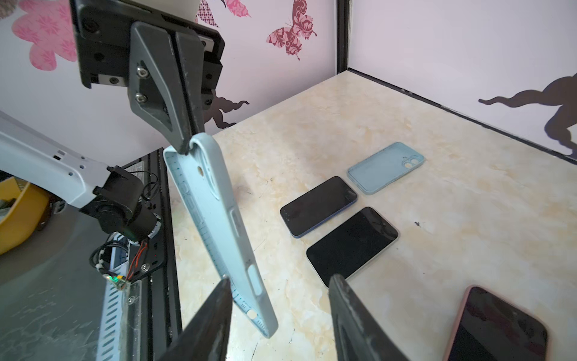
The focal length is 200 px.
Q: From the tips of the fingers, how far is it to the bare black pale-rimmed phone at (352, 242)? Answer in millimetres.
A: I estimate 278 millimeters.
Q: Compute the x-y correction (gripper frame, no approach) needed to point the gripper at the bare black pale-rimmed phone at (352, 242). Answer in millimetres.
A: Move the gripper 123 millimeters right and 163 millimeters down.
